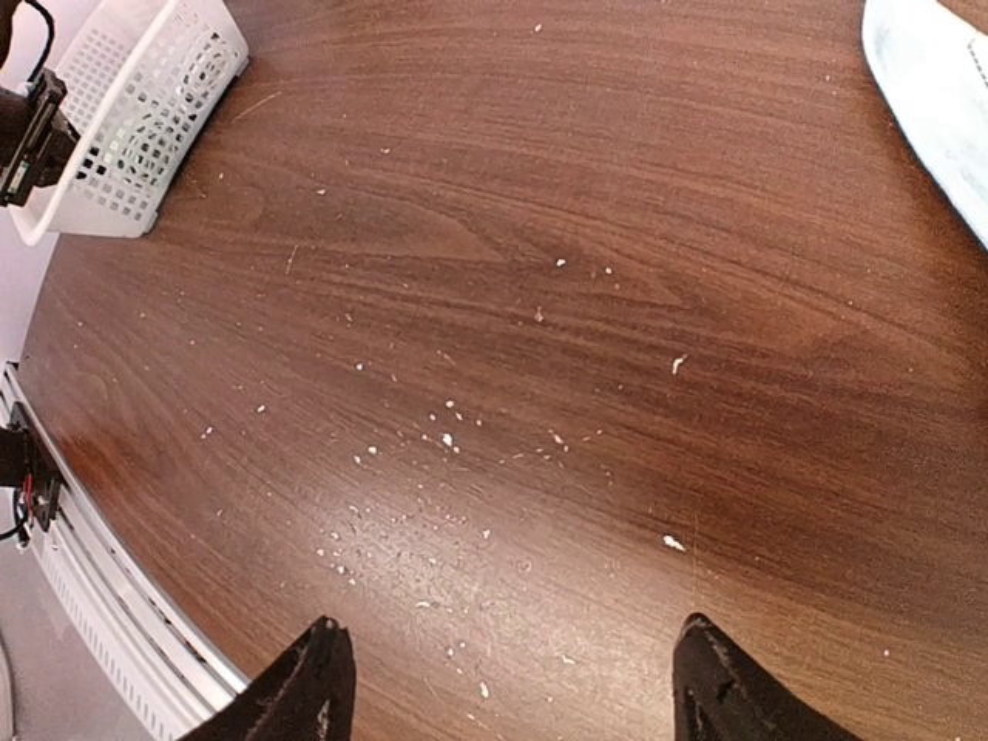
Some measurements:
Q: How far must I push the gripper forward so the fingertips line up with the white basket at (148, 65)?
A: ~273 mm
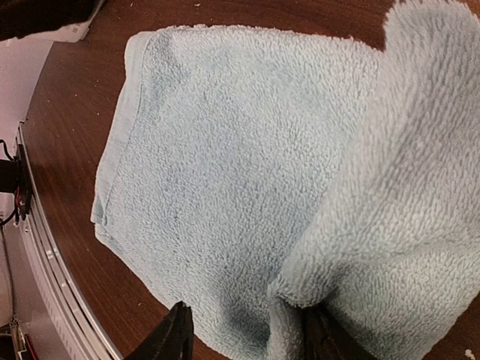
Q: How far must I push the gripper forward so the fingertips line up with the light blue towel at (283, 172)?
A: ~28 mm
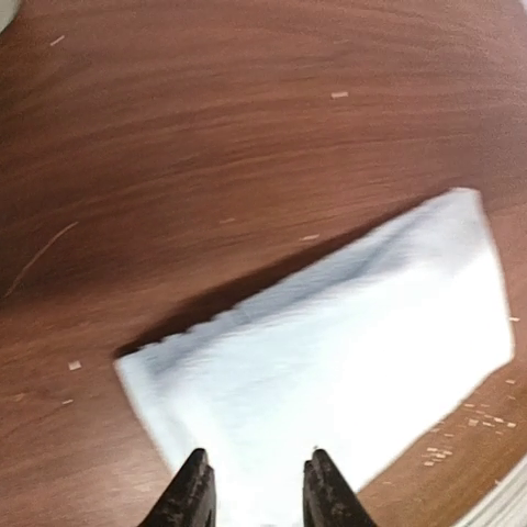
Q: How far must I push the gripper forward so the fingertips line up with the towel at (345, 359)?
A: ~120 mm
